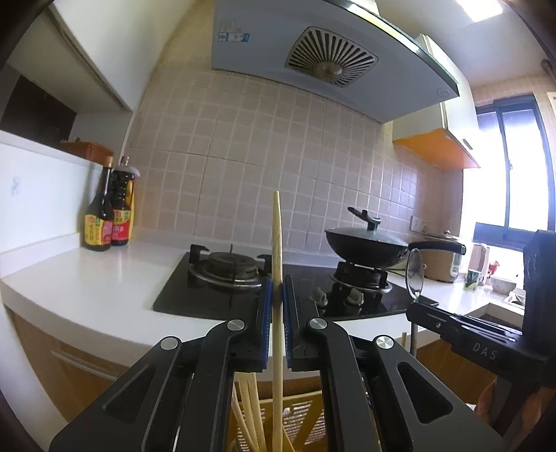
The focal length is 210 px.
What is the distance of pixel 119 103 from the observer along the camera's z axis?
0.514 meters

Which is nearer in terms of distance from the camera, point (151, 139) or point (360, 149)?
point (151, 139)

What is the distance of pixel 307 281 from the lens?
1.964 feet

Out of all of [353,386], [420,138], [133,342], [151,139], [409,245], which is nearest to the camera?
[353,386]

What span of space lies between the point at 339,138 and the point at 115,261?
967 millimetres

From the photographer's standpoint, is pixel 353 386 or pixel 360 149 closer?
pixel 353 386

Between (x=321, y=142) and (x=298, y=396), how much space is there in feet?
2.982

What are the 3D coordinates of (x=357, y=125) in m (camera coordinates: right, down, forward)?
(0.385, -0.512, 0.900)

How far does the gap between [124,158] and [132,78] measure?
1.046 feet

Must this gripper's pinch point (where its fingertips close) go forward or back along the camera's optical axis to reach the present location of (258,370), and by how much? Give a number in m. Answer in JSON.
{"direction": "back", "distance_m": 0.068}

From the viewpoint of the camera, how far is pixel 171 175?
71.4 cm

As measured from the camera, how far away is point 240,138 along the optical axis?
770 mm

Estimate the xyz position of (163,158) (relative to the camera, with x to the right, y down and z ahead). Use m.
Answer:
(-0.434, -0.277, 0.697)

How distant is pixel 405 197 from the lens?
3.375 ft

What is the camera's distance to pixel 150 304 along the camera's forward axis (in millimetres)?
293

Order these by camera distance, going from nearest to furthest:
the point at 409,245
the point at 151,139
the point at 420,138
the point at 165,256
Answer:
the point at 409,245 → the point at 165,256 → the point at 151,139 → the point at 420,138

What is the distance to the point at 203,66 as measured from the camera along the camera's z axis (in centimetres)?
67.8

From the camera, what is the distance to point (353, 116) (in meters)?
0.889

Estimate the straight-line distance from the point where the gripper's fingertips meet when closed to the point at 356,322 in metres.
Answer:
0.314

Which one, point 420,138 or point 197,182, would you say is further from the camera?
point 420,138

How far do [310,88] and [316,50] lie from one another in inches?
9.88

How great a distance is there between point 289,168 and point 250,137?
0.202 m

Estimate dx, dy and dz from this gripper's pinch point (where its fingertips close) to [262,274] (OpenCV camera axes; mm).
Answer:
(-40, 77, 415)

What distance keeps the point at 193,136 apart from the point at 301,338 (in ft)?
2.729

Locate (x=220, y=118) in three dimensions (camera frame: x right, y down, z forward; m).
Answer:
(-0.227, -0.445, 0.737)

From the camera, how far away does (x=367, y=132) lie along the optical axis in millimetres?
920

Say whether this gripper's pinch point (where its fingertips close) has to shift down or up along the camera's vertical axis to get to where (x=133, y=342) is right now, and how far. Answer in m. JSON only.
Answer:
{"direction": "down", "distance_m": 0.101}
